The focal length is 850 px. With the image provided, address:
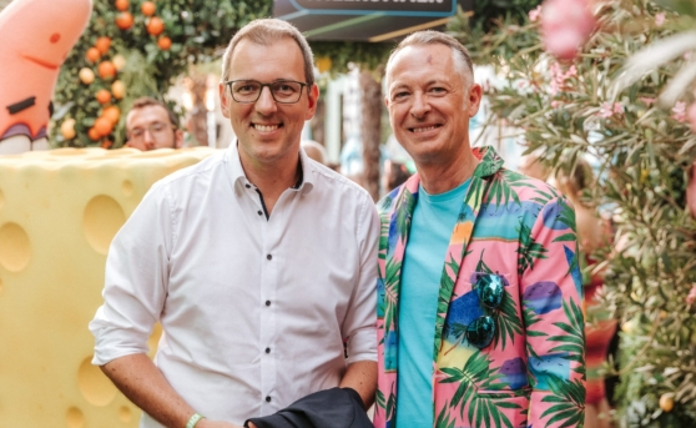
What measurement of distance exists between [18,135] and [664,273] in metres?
2.78

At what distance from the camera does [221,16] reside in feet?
15.7

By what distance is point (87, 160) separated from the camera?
108 inches

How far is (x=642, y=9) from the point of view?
9.32 ft

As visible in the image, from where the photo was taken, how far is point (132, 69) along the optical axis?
483 centimetres

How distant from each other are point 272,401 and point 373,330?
0.34 metres

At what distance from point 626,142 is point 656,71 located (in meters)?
0.37

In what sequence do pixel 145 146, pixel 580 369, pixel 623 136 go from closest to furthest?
pixel 580 369 < pixel 623 136 < pixel 145 146

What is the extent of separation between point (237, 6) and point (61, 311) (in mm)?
2529

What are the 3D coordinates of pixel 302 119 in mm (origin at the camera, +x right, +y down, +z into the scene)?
(-112, -233, 2083)

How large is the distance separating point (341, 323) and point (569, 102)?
160 centimetres

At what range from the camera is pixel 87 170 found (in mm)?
2678

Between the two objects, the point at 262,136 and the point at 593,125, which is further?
the point at 593,125

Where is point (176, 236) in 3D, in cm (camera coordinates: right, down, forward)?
(-41, 5, 205)

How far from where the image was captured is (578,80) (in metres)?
3.28

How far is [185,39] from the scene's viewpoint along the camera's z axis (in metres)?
4.92

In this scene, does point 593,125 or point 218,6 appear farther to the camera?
point 218,6

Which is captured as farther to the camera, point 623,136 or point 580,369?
point 623,136

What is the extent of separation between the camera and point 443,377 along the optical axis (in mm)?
1866

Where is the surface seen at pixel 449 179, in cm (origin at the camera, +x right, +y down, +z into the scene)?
(25, -8, 204)

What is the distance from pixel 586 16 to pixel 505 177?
3.14ft

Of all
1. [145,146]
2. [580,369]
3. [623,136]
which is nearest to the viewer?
[580,369]

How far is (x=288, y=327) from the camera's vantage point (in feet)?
6.67
